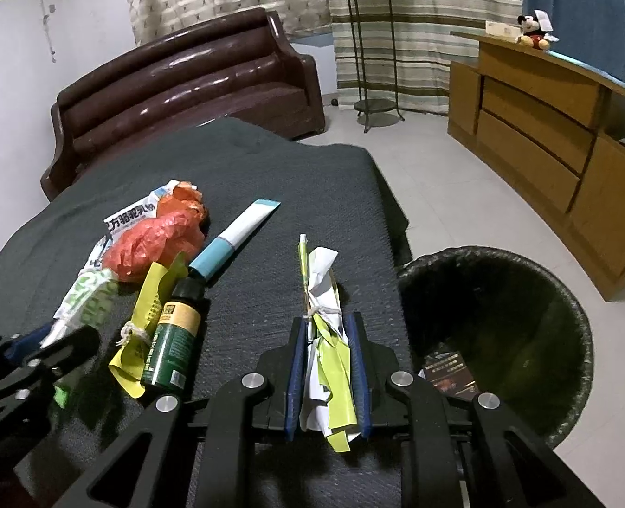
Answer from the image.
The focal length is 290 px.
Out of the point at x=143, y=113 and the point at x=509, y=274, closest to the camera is the point at x=509, y=274.
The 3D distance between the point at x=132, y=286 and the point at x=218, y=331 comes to 9 centimeters.
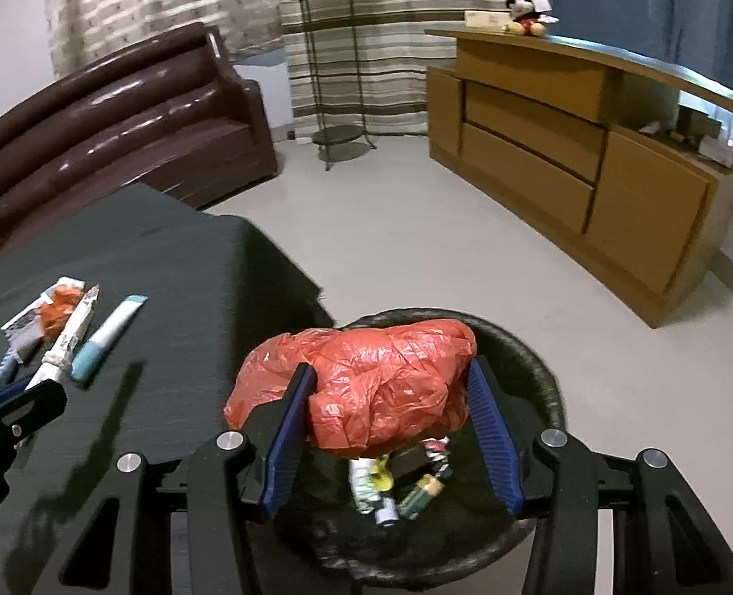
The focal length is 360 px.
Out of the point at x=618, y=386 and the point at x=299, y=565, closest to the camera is the point at x=299, y=565.
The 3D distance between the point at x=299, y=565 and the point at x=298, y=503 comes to 6 centimeters.
